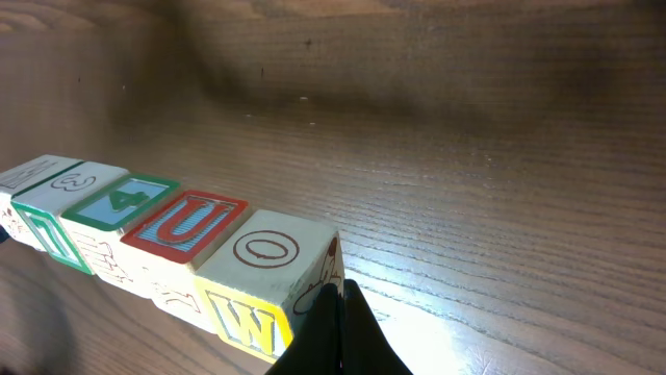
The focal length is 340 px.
Which one is closer to the lens, the spot at pixel (x=616, y=248) or the blocks seen at (x=168, y=234), in this image?
the blocks seen at (x=168, y=234)
Say the depth of the spot at pixel (x=445, y=300).
roughly 190 millimeters
Work out how far the spot at pixel (x=430, y=355) is from the camera's viewpoint.
roughly 194 millimeters
How far off is the spot at pixel (x=409, y=313) from whoever took this picture?
roughly 198 millimeters
Estimate the distance that separates the blocks seen at (x=168, y=234) and the spot at pixel (x=445, y=300).
roughly 153 millimeters
Estimate the distance between the camera and the spot at pixel (x=380, y=53).
roughly 198 millimeters
